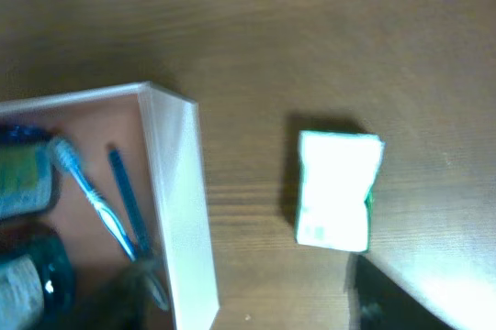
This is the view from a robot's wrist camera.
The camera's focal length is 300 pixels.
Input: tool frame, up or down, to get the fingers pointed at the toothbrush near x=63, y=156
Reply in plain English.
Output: In gripper coordinates, the vertical direction toward the toothbrush near x=63, y=156 is down.
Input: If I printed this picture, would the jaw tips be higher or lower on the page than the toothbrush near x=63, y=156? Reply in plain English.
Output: In the picture, the jaw tips appear lower than the toothbrush near x=63, y=156.
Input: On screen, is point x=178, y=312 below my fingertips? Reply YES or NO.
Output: YES.
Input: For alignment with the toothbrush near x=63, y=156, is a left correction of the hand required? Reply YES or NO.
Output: YES
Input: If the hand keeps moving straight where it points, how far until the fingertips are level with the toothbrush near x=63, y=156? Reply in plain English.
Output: The along-axis distance from the fingertips to the toothbrush near x=63, y=156 works out to 17.3 cm.
